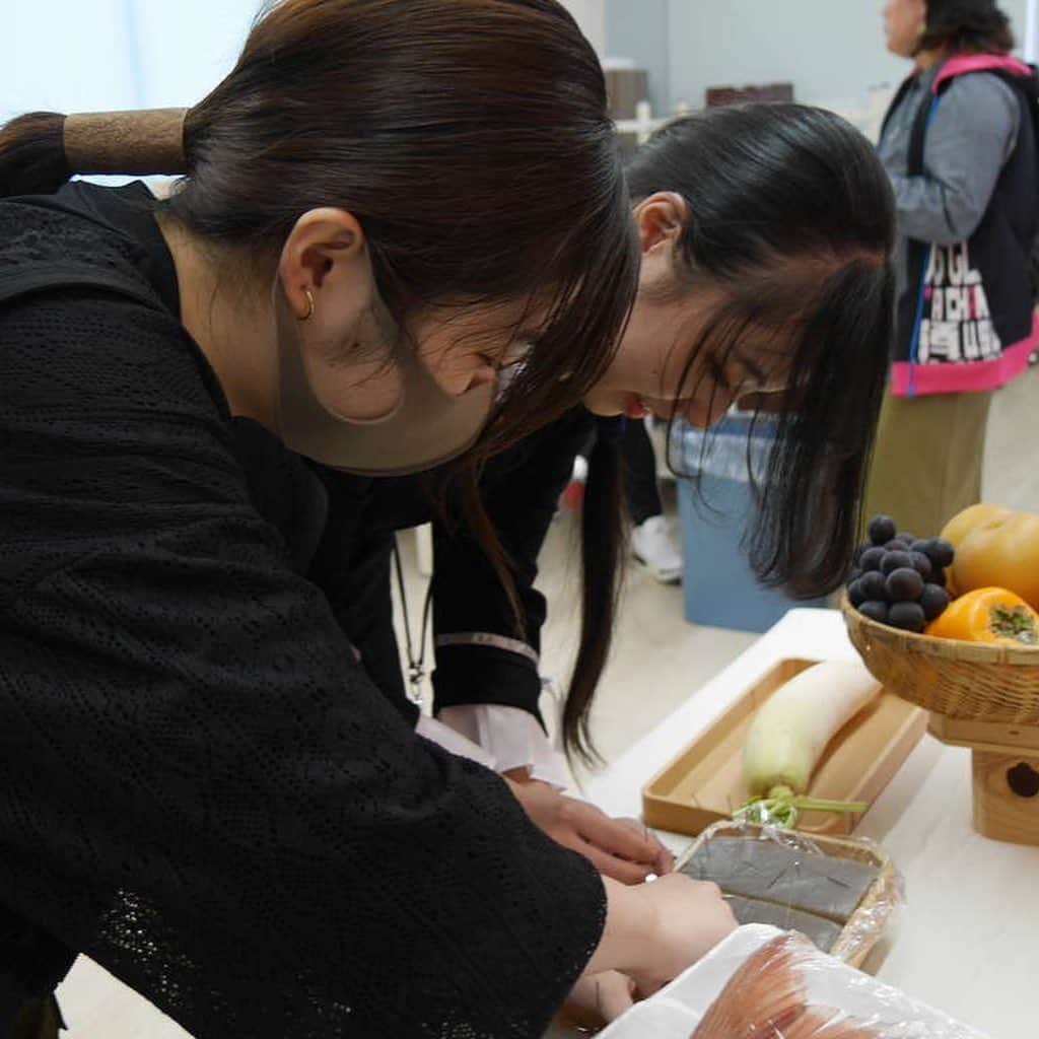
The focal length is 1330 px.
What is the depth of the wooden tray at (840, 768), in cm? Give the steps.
Edge pixels: (651, 828), (825, 662)
Actual size ≈ 21.9 cm
Size in the image = √((825 - 651)² + (828 - 662)²) = 240 px
Depth = focal length · actual size / size in the image = 1330 · 21.9 / 240 = 121.4 cm
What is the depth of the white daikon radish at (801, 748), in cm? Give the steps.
Edge pixels: (834, 659), (834, 813)
Actual size ≈ 14.1 cm
Size in the image = 813 - 659 = 154 px
Depth = focal length · actual size / size in the image = 1330 · 14.1 / 154 = 121.8 cm
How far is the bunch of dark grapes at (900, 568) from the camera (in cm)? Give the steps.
Edge pixels: (936, 537), (904, 631)
Actual size ≈ 8.3 cm
Size in the image = √((936 - 904)² + (631 - 537)²) = 99 px
Depth = focal length · actual size / size in the image = 1330 · 8.3 / 99 = 111.5 cm
